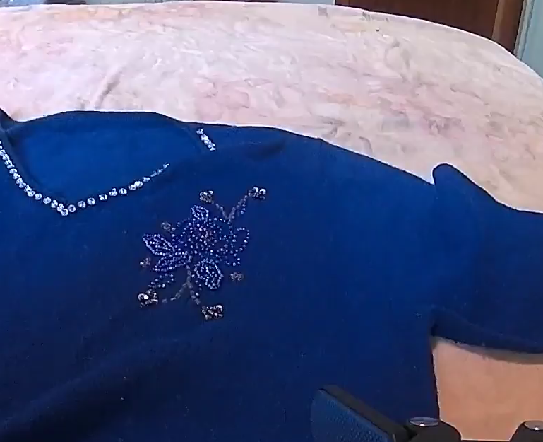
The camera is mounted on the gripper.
Prompt: How far is the spot at pixel (54, 112) from me, looking through this camera (meters)?
Response: 0.422 meters

Prompt: Work out how far the spot at pixel (246, 189) is from the camera's viewpoint. Give it in meters.
Response: 0.346 meters

Prompt: Which is farther from the spot the photo was taken from, the spot at pixel (441, 6) or the spot at pixel (40, 125)?
Response: the spot at pixel (441, 6)

Prompt: Estimate the camera's range to the spot at pixel (109, 423). Give it in meters.
Response: 0.195 meters

Prompt: depth of the spot at pixel (339, 414)
Give it in meters.
Response: 0.110 meters

Prompt: If I'm looking through this camera, how far away is the spot at pixel (449, 339) (meters)?
Response: 0.260 meters

